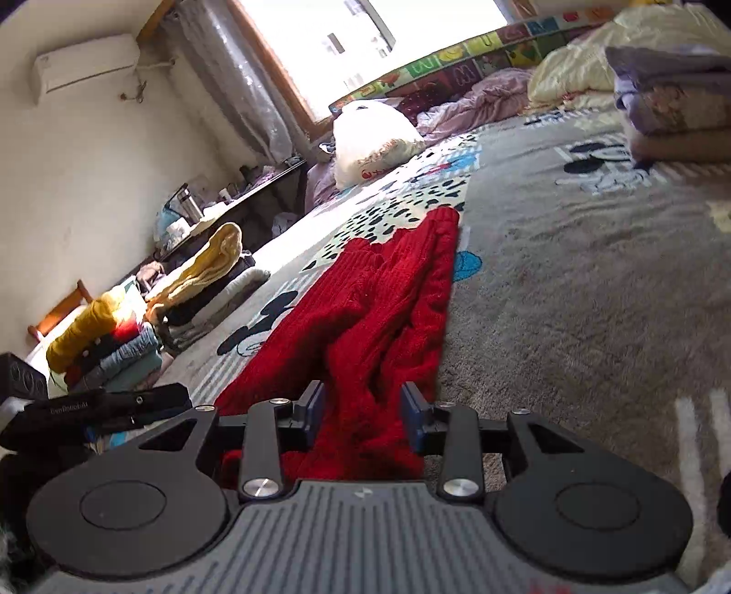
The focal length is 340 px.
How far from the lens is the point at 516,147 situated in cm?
63.2

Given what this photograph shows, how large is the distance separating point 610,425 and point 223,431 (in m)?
0.174

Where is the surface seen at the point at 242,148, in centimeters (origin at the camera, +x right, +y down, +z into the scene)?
(-84.2, -113.3, 211.7)

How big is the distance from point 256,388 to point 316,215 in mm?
947

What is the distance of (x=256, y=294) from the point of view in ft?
2.100

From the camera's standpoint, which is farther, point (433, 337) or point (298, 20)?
point (298, 20)

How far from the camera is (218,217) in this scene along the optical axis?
1399 mm

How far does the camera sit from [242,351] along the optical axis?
43.7 cm

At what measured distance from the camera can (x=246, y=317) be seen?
555mm

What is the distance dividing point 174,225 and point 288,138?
2.937 feet

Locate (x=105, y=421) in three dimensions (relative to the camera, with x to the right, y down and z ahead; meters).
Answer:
(-0.171, 0.075, 0.170)

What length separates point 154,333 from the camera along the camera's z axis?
21.82 inches

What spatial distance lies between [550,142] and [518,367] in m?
0.588

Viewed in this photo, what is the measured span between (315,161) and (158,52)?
1701 mm

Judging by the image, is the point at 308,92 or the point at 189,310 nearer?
the point at 189,310

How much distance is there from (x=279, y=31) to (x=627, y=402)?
2.400 metres

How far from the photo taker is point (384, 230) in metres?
0.552

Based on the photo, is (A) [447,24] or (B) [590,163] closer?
(B) [590,163]

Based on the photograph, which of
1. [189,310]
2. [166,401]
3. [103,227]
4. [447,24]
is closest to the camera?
[166,401]

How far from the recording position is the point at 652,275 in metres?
0.180

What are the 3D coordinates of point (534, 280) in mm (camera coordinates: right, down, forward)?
(143, -23, 256)

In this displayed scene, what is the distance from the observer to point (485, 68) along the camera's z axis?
4.323 ft

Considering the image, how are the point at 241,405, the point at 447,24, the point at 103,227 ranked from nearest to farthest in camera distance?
the point at 241,405
the point at 447,24
the point at 103,227
